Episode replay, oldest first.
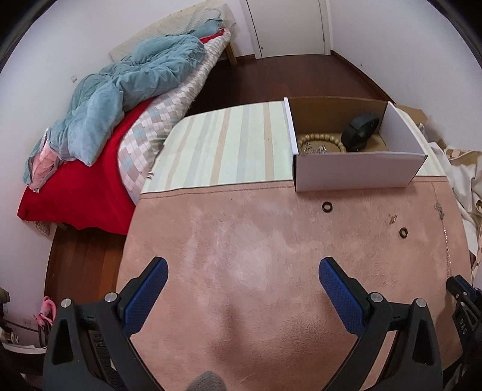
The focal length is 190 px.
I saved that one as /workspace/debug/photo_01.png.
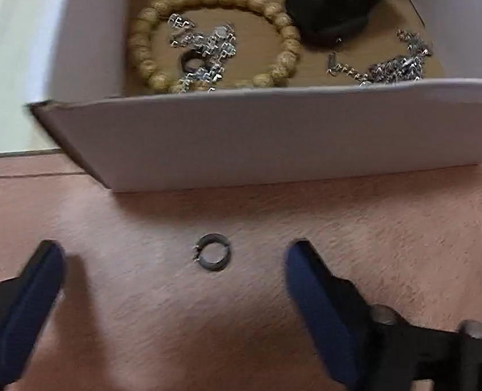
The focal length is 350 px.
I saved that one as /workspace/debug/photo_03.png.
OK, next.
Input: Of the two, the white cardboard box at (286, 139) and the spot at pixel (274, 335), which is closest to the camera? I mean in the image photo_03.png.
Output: the white cardboard box at (286, 139)
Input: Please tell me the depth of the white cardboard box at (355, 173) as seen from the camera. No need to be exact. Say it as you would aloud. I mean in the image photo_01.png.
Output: seven inches
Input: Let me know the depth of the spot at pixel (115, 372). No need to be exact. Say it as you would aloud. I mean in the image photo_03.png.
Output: four inches
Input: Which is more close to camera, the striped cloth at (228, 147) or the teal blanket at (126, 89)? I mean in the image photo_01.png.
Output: the striped cloth
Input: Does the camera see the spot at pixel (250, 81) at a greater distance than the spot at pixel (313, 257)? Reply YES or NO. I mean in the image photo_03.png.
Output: YES
